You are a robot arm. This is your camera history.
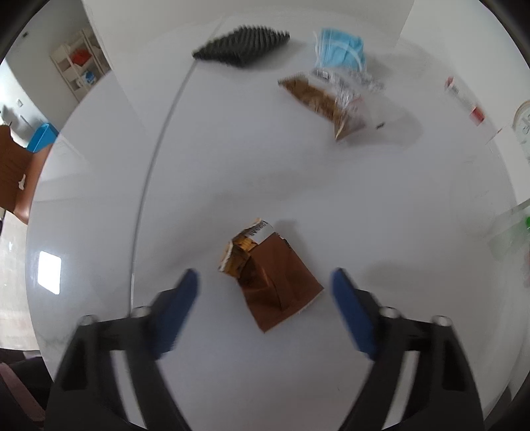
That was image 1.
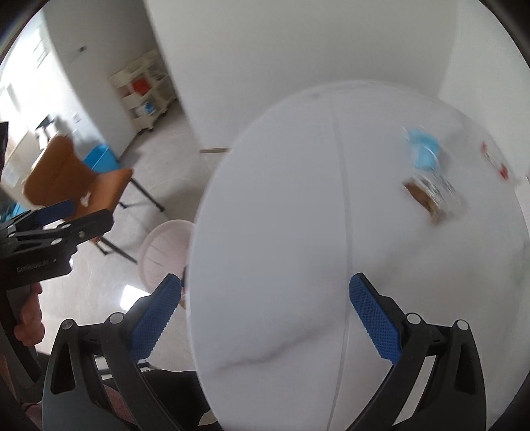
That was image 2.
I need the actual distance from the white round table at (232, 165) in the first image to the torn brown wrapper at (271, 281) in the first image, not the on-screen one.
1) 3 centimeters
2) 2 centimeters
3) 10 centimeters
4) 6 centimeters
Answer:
3
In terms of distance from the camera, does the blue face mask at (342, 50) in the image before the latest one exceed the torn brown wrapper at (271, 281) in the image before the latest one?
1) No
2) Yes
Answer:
2
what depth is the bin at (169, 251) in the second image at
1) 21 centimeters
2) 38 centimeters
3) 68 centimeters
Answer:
3
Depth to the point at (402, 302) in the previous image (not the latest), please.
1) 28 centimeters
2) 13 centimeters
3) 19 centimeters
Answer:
2
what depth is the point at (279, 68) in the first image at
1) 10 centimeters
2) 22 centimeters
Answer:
2
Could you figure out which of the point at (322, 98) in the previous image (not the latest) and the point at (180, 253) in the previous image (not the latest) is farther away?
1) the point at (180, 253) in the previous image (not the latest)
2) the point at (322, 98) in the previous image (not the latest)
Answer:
2
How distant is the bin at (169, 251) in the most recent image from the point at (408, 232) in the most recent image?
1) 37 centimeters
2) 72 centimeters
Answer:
2
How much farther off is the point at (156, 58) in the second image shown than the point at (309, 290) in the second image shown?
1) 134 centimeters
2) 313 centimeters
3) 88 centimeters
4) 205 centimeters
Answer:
1
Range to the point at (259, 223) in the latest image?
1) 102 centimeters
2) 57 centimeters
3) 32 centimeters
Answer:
3
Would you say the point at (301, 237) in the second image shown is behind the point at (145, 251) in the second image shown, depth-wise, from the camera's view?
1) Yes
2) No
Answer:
2
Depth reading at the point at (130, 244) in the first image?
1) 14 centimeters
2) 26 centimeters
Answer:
1
